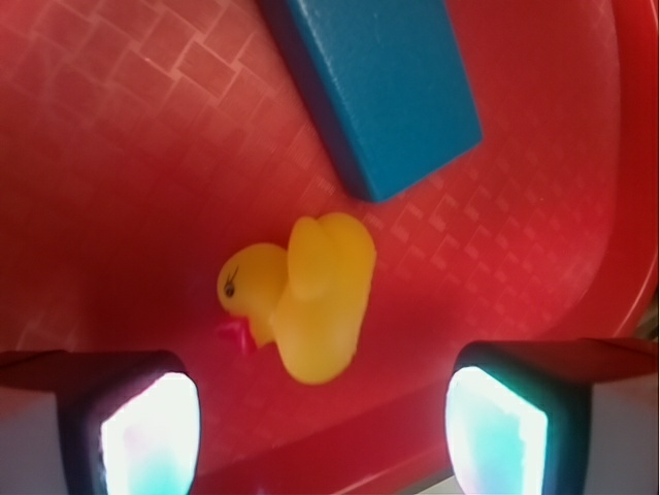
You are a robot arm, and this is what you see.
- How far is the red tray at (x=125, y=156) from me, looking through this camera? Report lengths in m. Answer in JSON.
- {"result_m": 0.06}
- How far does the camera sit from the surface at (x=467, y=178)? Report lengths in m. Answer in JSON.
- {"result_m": 0.09}
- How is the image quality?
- The image is slightly soft and grainy, with bright glare on the gripper tips.
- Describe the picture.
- A yellow toy duck and a blue block lie on a red textured surface, with two gripper fingers at the bottom edge.
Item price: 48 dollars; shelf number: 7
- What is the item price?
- The item price is 48 dollars.
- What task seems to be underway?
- Picking up a toy duck
